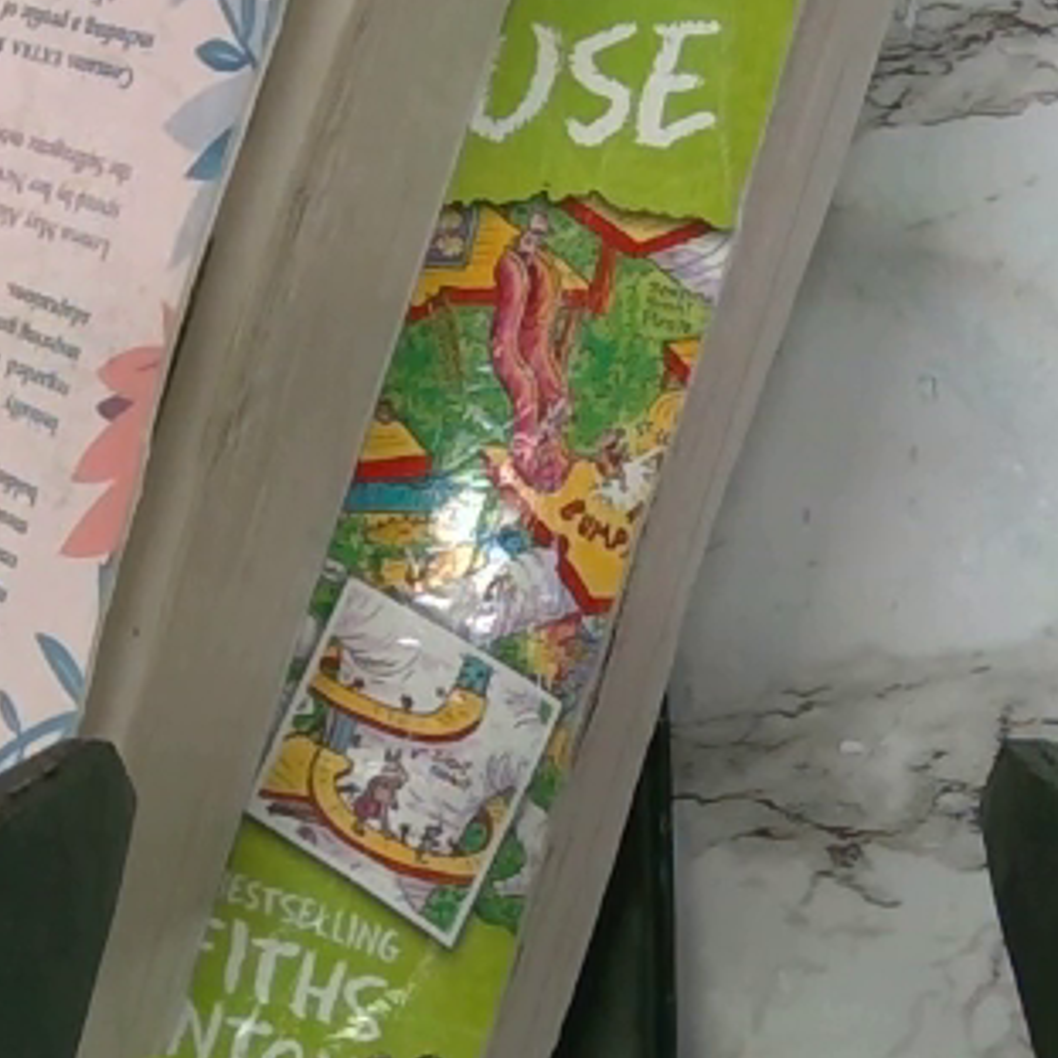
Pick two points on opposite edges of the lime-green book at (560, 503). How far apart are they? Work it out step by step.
True size ≈ 4.9 cm
Opposite edges: (369, 431), (697, 555)
Size in pixels = √((697 - 369)² + (555 - 431)²) = 351 px
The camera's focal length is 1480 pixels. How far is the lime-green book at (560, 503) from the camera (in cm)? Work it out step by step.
Distance = focal length · true size / size in pixels = 1480 · 4.9 / 351 = 20.7 cm
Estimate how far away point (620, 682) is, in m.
0.20
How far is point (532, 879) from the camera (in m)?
0.20
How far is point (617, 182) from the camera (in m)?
0.20
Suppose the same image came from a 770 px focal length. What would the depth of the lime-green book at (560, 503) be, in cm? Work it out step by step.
Distance = focal length · true size / size in pixels = 770 · 4.9 / 351 = 10.7 cm
